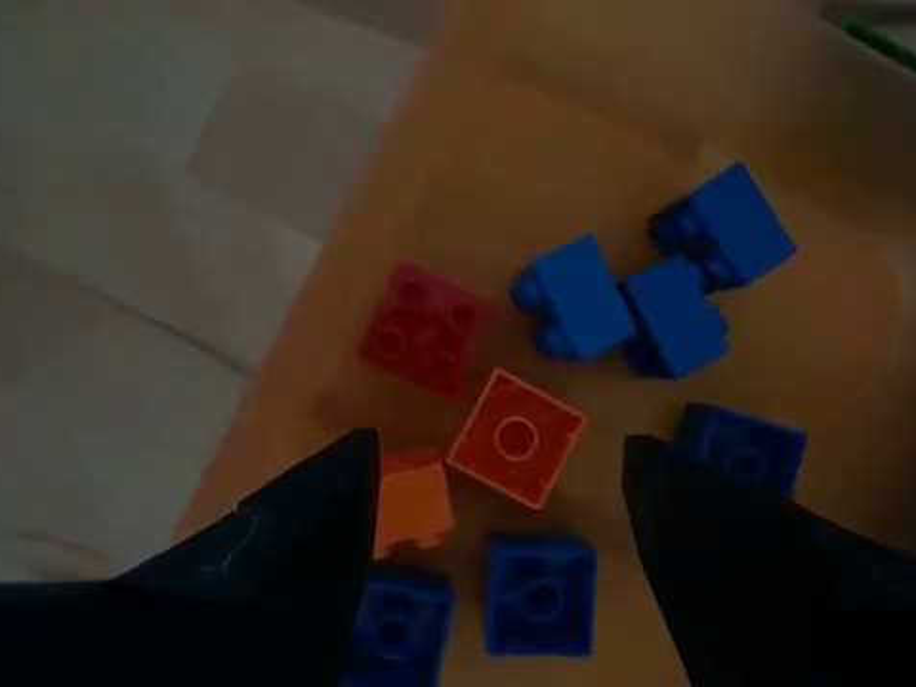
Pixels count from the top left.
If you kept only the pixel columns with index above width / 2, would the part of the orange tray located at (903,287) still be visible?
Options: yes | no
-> yes
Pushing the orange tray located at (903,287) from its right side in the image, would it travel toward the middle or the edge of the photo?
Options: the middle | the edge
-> the middle
